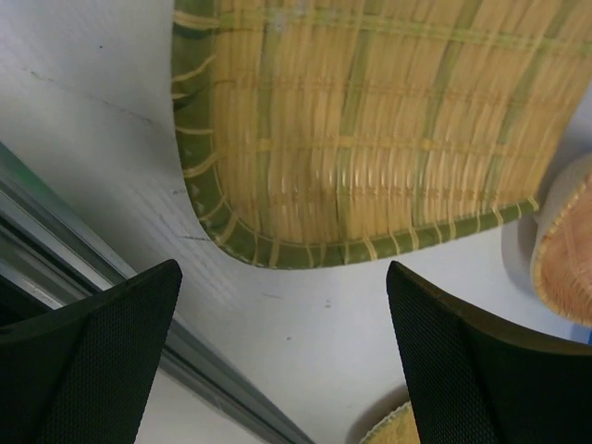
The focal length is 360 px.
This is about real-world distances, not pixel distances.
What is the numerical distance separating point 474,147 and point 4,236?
0.775 ft

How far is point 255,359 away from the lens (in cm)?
27.0

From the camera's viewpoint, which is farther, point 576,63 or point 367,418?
point 367,418

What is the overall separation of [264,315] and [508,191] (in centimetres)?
17.1

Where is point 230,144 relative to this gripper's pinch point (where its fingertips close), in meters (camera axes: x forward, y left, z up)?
(0.003, 0.021, 0.050)

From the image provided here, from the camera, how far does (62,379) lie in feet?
0.243

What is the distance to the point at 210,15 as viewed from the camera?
0.382 feet

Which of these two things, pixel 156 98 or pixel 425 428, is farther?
pixel 156 98

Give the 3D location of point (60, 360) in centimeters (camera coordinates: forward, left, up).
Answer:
(7.3, 4.8, -2.8)

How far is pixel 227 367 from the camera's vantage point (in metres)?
0.265

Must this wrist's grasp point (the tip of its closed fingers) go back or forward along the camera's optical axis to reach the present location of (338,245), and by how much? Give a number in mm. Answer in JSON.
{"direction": "forward", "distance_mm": 42}

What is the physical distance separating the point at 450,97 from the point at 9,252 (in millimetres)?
223

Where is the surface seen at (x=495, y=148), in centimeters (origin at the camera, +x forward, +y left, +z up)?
(19.8, -11.0, 4.2)

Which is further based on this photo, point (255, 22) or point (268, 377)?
point (268, 377)

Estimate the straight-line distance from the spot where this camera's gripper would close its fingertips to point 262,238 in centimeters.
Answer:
2.7

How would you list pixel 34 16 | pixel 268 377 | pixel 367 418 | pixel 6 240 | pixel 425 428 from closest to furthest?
pixel 425 428 → pixel 34 16 → pixel 6 240 → pixel 268 377 → pixel 367 418

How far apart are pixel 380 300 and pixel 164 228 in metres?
0.169

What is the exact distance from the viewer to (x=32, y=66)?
0.433ft

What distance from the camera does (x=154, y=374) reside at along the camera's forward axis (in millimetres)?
121

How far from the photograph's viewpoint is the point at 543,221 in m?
0.244

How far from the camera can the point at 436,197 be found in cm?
20.3

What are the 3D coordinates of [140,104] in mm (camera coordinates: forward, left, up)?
(150, 65, 50)

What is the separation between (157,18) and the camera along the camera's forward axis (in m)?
0.135

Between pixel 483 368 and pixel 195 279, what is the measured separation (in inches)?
6.69

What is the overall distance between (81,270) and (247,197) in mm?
97

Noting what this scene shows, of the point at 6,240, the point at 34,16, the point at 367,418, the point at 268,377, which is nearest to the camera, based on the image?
the point at 34,16

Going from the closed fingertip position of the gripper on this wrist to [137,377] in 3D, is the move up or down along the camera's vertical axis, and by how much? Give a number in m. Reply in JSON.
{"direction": "down", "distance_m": 0.029}
